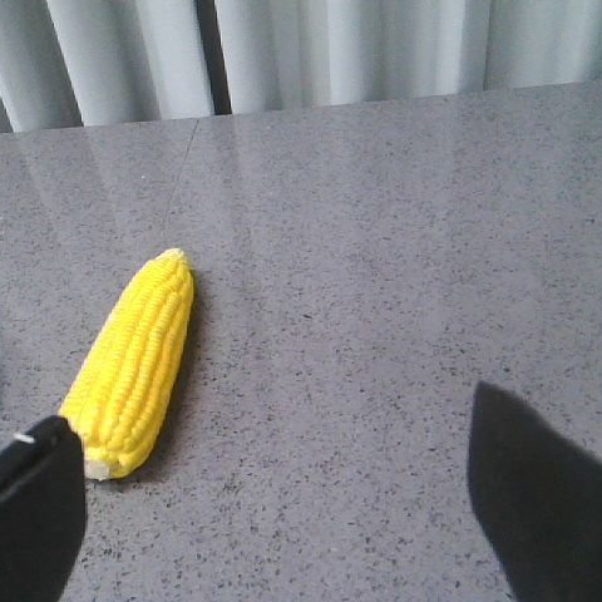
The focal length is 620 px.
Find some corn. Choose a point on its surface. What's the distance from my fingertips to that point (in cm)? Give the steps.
Where the fingertips would meet: pixel (283, 456), depth ≈ 11.7 cm
Corn: pixel (114, 406), depth ≈ 30.5 cm
Ahead = object depth − fingertip depth = 30.5 − 11.7 = 18.8 cm
Right of the fingertips ≈ -7.9 cm
Down from the fingertips ≈ 2.7 cm
Straight-line distance = √(ahead² + right² + down²) = √(18.8² + (-7.9)² + 2.7²) = 20.6 cm
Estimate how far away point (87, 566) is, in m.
0.29
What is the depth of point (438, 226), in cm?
47.5
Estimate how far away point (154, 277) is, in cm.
39.0
